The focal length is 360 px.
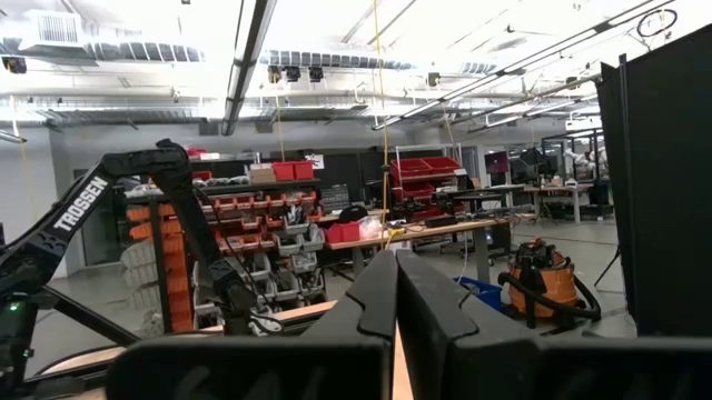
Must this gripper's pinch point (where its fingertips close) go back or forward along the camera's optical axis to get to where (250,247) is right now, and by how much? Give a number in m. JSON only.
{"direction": "forward", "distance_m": 2.108}

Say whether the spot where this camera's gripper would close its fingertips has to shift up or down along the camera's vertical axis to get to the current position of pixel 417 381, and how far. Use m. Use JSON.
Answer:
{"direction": "down", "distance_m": 0.022}

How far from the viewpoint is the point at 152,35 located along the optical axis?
3.42 m

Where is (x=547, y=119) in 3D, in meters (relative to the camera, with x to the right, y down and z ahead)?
(3.000, -1.290, 5.647)

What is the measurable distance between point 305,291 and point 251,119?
3.53m

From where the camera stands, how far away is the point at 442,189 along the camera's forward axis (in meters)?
4.82

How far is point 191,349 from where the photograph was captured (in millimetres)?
35

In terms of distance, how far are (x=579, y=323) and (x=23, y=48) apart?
16.573ft

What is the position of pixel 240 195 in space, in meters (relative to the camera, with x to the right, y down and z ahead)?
(-0.721, -0.038, 2.227)

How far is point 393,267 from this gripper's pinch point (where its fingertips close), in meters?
0.02

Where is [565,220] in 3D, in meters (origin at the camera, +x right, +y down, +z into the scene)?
(3.228, 0.301, 5.556)

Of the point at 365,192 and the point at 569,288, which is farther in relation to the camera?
the point at 365,192

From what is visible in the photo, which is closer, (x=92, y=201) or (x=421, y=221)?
(x=92, y=201)

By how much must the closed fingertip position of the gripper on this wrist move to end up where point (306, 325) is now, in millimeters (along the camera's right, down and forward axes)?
(-118, 243, 649)

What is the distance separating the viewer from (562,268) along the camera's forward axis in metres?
2.51

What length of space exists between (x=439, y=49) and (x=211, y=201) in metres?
3.76

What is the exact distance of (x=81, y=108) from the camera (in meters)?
4.40

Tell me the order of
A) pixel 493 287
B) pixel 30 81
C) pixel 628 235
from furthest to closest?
pixel 30 81, pixel 493 287, pixel 628 235

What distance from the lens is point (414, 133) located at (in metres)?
5.46

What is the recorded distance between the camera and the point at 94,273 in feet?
16.89

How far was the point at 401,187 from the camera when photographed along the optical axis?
186.40 inches

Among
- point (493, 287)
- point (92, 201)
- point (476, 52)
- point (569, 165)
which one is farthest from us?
point (569, 165)

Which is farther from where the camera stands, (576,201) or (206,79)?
(576,201)

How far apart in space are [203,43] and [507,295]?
143.83 inches

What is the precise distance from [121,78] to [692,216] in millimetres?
5261

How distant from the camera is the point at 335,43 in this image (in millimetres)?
4173

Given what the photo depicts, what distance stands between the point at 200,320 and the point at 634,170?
9.237ft
